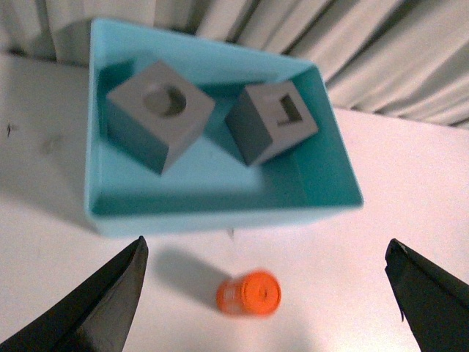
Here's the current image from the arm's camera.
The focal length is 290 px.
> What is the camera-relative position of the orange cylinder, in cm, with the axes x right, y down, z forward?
(1.8, 11.0, 28.4)
